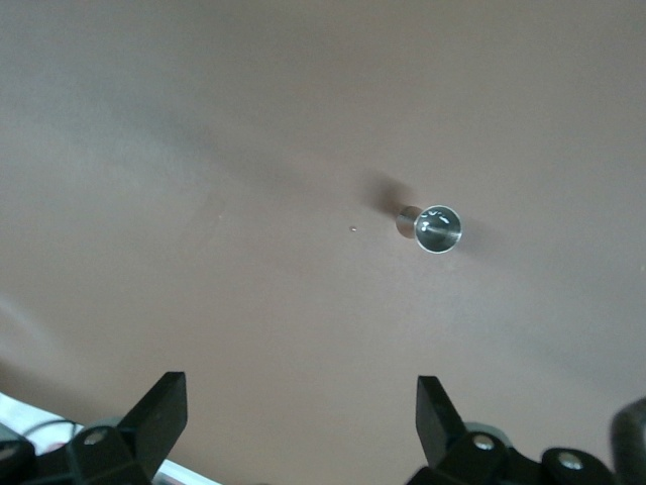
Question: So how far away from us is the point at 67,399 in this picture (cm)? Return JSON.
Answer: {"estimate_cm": 53.9}

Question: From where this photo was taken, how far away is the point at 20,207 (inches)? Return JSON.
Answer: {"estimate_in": 19.9}

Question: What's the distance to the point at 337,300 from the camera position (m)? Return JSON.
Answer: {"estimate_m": 0.523}

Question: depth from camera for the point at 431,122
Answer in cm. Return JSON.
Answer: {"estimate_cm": 49.3}

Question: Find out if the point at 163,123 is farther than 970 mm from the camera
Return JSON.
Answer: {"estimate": false}

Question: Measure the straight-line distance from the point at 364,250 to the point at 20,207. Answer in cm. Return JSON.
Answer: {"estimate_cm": 45.2}

